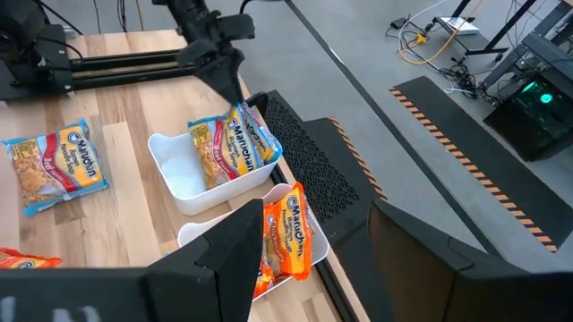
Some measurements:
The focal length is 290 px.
required lateral move for the orange-red Maruchan noodle packet at pixel (289,238) ... Left
the orange-red Maruchan noodle packet at pixel (289,238) ahead of fingertips along the approach axis ... 27 centimetres
